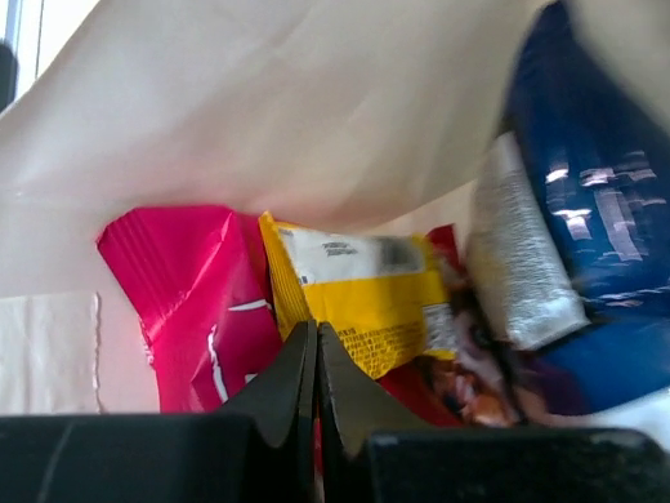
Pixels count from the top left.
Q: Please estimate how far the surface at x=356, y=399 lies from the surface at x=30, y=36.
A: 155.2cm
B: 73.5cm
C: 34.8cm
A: C: 34.8cm
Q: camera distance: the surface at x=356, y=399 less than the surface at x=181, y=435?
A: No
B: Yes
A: A: No
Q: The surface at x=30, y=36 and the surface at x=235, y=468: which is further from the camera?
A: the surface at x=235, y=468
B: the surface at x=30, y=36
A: B: the surface at x=30, y=36
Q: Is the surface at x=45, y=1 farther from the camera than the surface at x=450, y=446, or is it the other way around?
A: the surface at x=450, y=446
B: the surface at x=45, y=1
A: B: the surface at x=45, y=1
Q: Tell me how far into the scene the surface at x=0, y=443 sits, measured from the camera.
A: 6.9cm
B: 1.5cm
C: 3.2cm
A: C: 3.2cm
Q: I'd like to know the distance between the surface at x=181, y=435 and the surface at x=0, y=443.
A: 1.2cm
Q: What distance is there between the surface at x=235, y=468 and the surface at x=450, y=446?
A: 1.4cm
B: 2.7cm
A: A: 1.4cm
